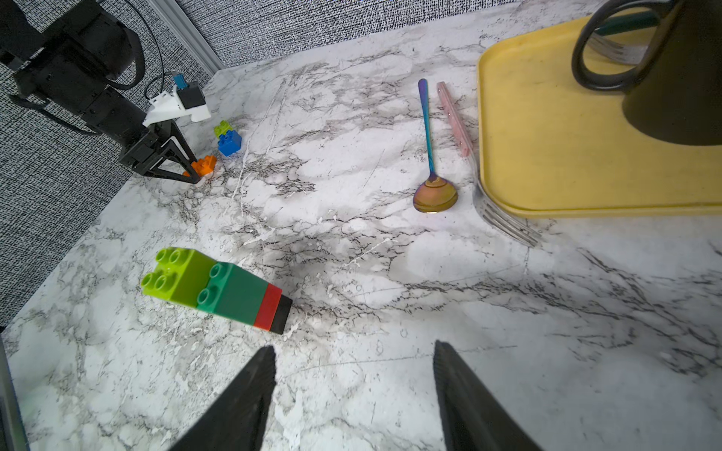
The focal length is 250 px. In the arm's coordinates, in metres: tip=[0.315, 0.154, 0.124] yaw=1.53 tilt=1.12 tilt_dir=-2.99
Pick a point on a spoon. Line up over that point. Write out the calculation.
Spoon: at (426, 136)
Where the gripper would land: (413, 386)
Gap right in the picture ~ 0.047 m
Gap up in the picture ~ 0.222 m
Picture right, in the arm's axes = (cos(yaw), sin(yaw)) = (cos(1.53), sin(1.53)) = (0.041, 0.999)
Picture up, in the arm's axes = (-sin(yaw), cos(yaw)) = (-0.999, 0.041)
Move = gap right * picture right + gap up * picture up = 0.047 * (0.041, 0.999) + 0.222 * (-0.999, 0.041) = (-0.220, 0.056) m
New position = tip + move = (0.315, 0.154) + (-0.220, 0.056) = (0.095, 0.210) m
Distance to move = sqrt((-0.220)**2 + 0.056**2) = 0.227 m
Lined up before moving (within 0.02 m)? 0.227 >= 0.02, so no
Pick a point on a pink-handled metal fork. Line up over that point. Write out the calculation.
Pink-handled metal fork: at (452, 118)
Where the gripper would land: (413, 386)
Gap right in the picture ~ 0.078 m
Gap up in the picture ~ 0.229 m
Picture right, in the arm's axes = (cos(yaw), sin(yaw)) = (cos(1.53), sin(1.53)) = (0.041, 0.999)
Picture up, in the arm's axes = (-sin(yaw), cos(yaw)) = (-0.999, 0.041)
Move = gap right * picture right + gap up * picture up = 0.078 * (0.041, 0.999) + 0.229 * (-0.999, 0.041) = (-0.226, 0.087) m
New position = tip + move = (0.315, 0.154) + (-0.226, 0.087) = (0.089, 0.241) m
Distance to move = sqrt((-0.226)**2 + 0.087**2) = 0.242 m
Lined up before moving (within 0.02 m)? 0.242 >= 0.02, so no
